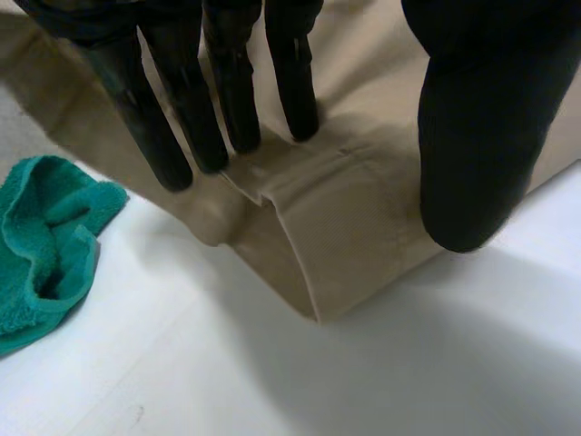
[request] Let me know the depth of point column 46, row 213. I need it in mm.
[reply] 329
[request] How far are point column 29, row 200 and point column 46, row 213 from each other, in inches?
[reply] 0.8
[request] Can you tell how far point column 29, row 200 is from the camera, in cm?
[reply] 31.3
